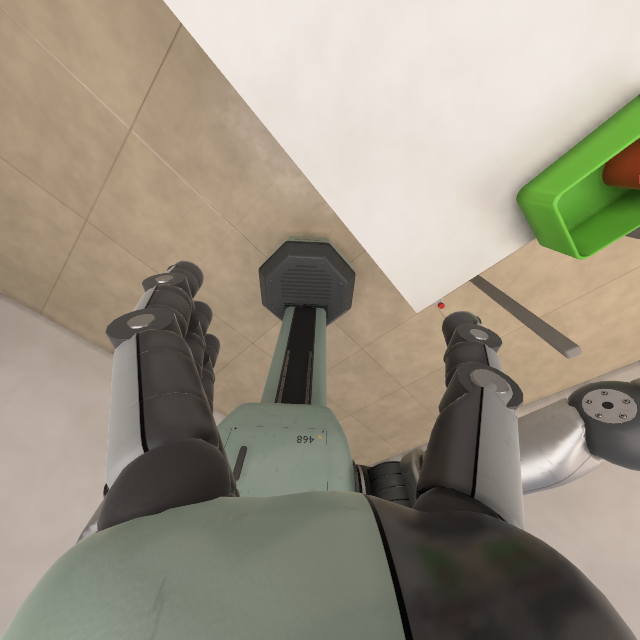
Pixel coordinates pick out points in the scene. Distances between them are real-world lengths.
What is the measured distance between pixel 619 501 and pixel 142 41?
11.566 feet

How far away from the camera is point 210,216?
1301 mm

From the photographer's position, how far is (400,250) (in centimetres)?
61.0

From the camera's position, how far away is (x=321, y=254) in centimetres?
116.9

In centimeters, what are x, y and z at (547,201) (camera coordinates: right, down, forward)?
(44.7, -23.3, 45.8)

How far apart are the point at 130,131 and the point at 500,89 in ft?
4.84

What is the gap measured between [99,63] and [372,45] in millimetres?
1308

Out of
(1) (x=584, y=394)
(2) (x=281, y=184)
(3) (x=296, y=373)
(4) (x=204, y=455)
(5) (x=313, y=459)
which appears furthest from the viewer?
(2) (x=281, y=184)

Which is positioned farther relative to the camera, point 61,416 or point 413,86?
point 61,416

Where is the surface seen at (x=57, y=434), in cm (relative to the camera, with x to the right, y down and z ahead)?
(-160.2, 69.9, 142.2)

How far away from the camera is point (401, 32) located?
15.88 inches

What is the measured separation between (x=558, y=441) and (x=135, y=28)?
177.8 centimetres

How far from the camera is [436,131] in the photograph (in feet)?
1.56

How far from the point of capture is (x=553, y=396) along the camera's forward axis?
80.21 inches

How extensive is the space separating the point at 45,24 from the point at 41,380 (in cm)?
180.8

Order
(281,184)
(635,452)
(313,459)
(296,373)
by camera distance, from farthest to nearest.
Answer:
(281,184) → (296,373) → (313,459) → (635,452)

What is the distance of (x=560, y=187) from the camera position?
17.44 inches

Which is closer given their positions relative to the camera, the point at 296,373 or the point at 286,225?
the point at 296,373

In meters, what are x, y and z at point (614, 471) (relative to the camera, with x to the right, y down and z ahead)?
(1.987, 1.022, 1.573)

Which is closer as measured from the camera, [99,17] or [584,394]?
[584,394]

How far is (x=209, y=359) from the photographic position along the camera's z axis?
0.12 m

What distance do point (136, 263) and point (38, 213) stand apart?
20.40 inches

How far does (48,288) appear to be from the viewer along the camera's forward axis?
1.57 metres
